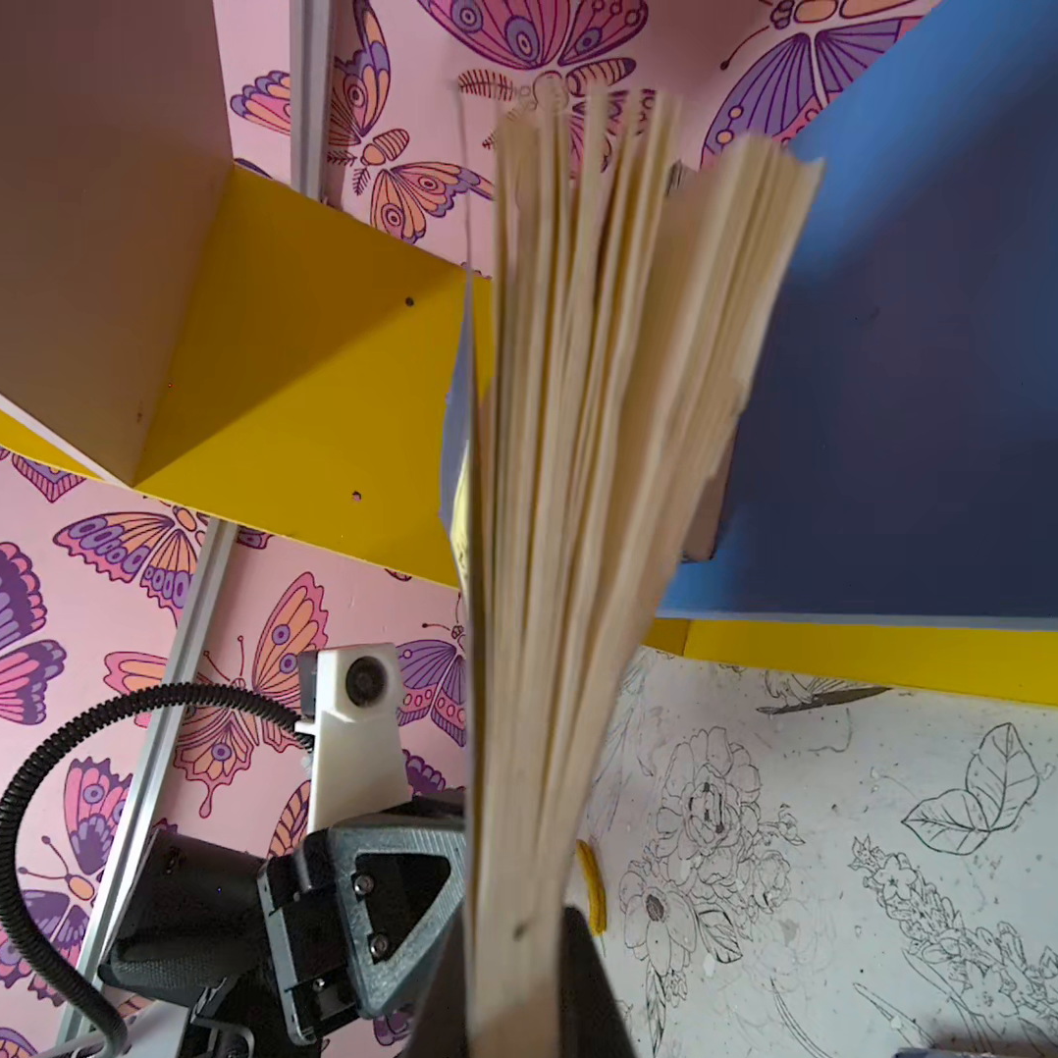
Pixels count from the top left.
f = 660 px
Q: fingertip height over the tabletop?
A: I'd estimate 25.2 cm.
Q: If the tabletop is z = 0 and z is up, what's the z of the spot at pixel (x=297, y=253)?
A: Its height is 34.4 cm.
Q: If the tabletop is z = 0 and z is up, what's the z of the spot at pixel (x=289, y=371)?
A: It's 32.9 cm up.
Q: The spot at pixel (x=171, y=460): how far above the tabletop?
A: Its height is 37.5 cm.
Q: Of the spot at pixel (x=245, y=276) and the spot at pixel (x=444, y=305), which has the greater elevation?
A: The spot at pixel (x=245, y=276) is higher.
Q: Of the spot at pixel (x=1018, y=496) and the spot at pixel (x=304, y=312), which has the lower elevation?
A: The spot at pixel (x=1018, y=496) is lower.
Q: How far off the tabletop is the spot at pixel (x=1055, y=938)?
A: Its height is 0.0 cm.
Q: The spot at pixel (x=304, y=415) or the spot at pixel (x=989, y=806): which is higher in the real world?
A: It's the spot at pixel (x=304, y=415).
